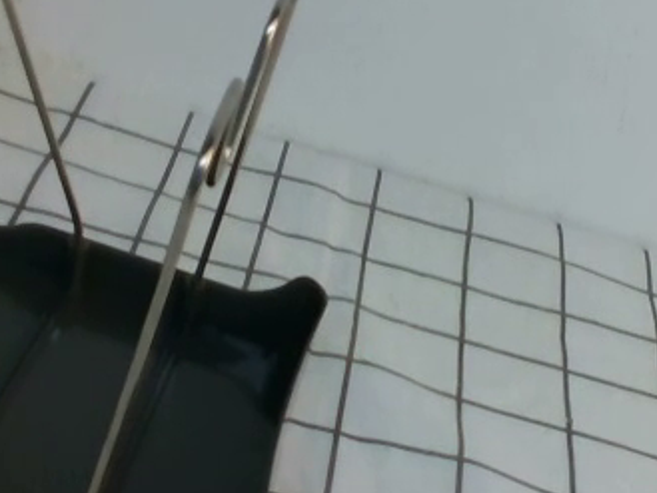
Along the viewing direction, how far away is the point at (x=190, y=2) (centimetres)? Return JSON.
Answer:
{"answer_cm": 58.5}
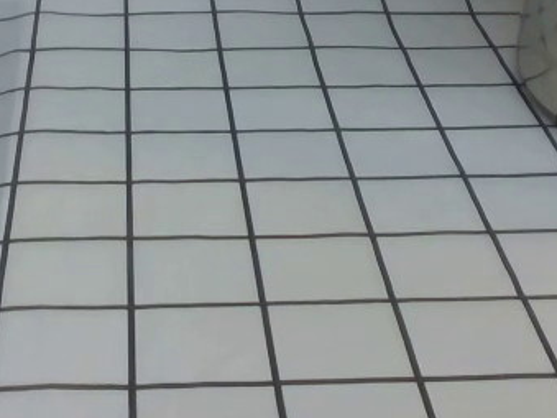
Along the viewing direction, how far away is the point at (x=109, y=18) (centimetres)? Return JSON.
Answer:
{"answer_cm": 56.8}
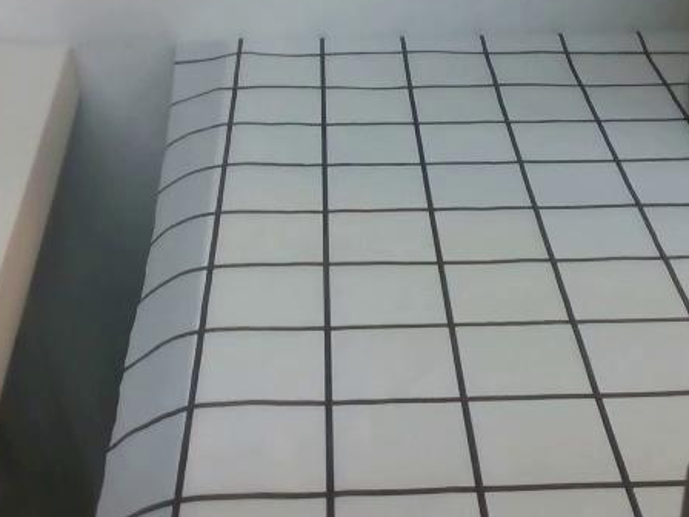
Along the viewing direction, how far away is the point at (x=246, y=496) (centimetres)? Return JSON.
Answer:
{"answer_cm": 30.9}
